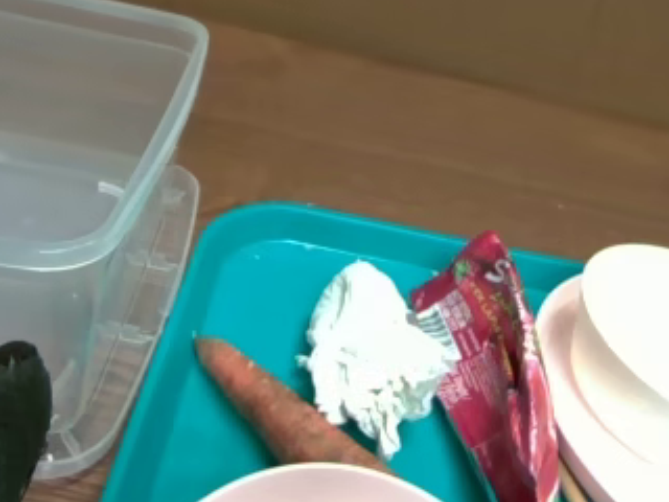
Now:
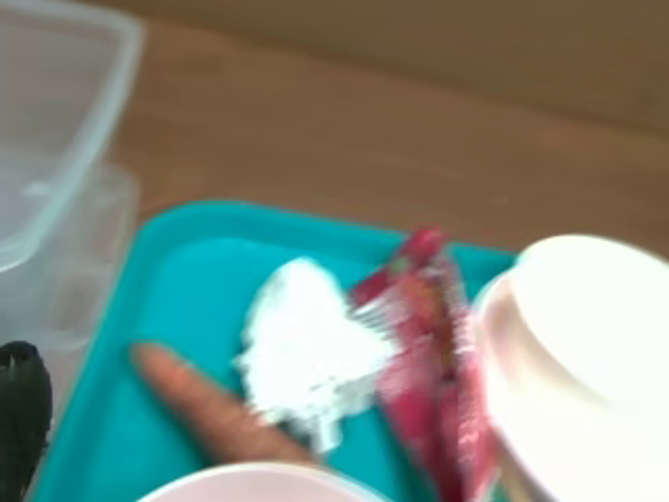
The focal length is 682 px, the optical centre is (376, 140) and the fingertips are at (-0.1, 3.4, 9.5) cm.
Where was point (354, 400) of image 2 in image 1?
[416, 404]
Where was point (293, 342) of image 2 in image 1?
[356, 344]
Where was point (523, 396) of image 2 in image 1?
[586, 405]
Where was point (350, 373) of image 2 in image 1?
[411, 377]
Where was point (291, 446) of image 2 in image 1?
[356, 448]
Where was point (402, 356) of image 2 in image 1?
[464, 362]
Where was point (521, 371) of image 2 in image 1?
[584, 381]
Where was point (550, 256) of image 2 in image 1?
[616, 264]
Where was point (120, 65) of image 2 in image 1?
[192, 67]
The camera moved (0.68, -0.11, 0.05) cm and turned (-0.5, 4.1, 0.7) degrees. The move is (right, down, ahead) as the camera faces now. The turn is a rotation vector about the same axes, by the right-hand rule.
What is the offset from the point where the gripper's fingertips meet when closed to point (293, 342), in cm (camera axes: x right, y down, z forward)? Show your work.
Match in image 1: (356, 344)
Lens distortion: small
Without the rotation = (356, 344) rotated by (0.5, -4.1, -0.7) degrees = (310, 339)
Shift in x = 310 - 293 = 17 px
Pixels from centre = 310 - 376 = -66 px
Depth = (focal length * move right - pixels from centre * move ahead) / shift = (682 * 0.68 - (-66) * 0.05) / 17 = (463.76 - (-3.3)) / 17 = 467.06 / 17 = 27.5 cm
Right of the camera = (x - centre x) * depth / focal length = (293 - 376) * 27.5 / 682 = -3.3 cm
Down from the camera = (y - centre y) * depth / focal length = (342 - 140) * 27.5 / 682 = 8.1 cm
Offset = (right, down, depth) - fingertips = (-3.3, 8.1, 27.5) - (-0.1, 3.4, 9.5) = (-3.2, 4.7, 18.0) cm
Between the fingers? no
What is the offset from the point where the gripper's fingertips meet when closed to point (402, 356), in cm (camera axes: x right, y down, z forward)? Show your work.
Match in image 1: (464, 362)
Lens distortion: small
Without the rotation = (464, 362) rotated by (0.5, -4.1, -0.7) degrees = (417, 353)
Shift in x = 417 - 402 = 15 px
Pixels from centre = 417 - 376 = 41 px
Depth = (focal length * move right - pixels from centre * move ahead) / shift = (682 * 0.68 - 41 * 0.05) / 15 = (463.76 - 2.05) / 15 = 461.71 / 15 = 30.8 cm
Right of the camera = (x - centre x) * depth / focal length = (402 - 376) * 30.8 / 682 = 1.2 cm
Down from the camera = (y - centre y) * depth / focal length = (356 - 140) * 30.8 / 682 = 9.8 cm
Offset = (right, down, depth) - fingertips = (1.2, 9.8, 30.8) - (-0.1, 3.4, 9.5) = (1.3, 6.4, 21.3) cm
Between the fingers? no
